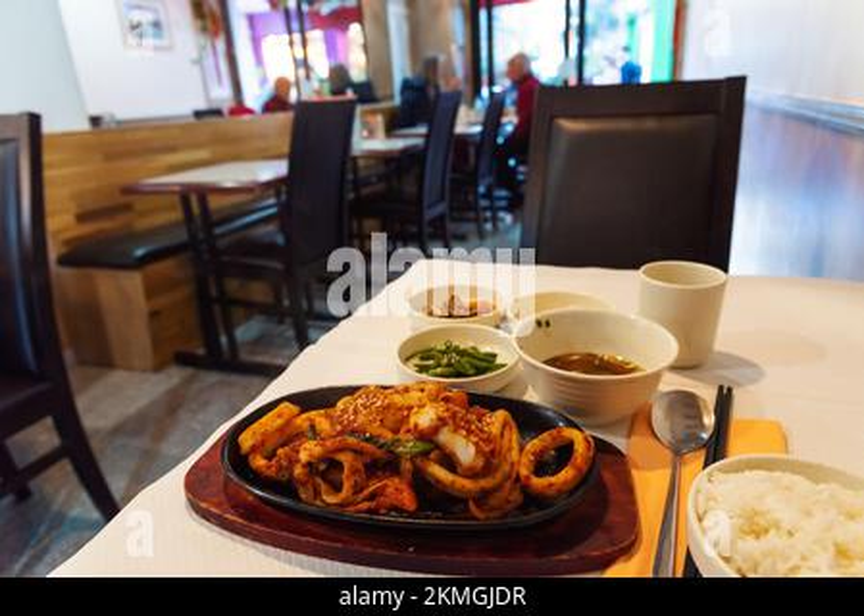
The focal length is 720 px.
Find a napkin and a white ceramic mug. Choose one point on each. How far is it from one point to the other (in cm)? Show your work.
Napkin: pixel (659, 484), depth ≈ 44.9 cm
White ceramic mug: pixel (684, 305), depth ≈ 56.9 cm
Difference in the image plane ≈ 12.6 cm
Depth difference = 56.9 - 44.9 = 12.0 cm
Distance = √(difference in the image plane² + depth difference²) = √(12.6² + 12.0²) = 17.4 cm
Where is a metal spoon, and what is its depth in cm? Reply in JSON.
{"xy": [680, 439], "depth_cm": 48.4}
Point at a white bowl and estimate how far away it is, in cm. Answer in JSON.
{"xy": [599, 341], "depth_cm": 57.9}
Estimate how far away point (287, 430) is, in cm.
45.8
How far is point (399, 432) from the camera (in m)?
0.43
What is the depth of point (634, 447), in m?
0.49
